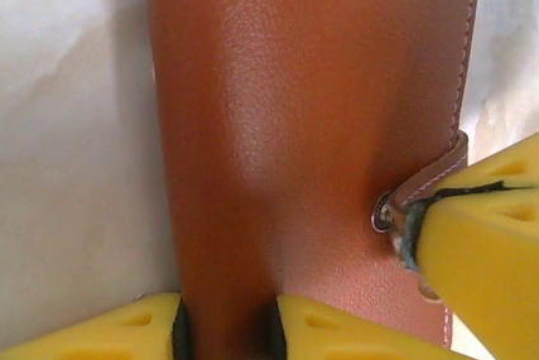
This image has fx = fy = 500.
- What is the depth value of the card holder at [309, 145] in m? Format: JSON
- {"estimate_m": 0.08}
- gripper to the card holder at [309, 145]: go left or go right? Format: JSON
- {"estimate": "right"}
- Looking through the wrist camera, do I go up or down to face the card holder at [309, 145] head-on? Format: JSON
- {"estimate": "up"}
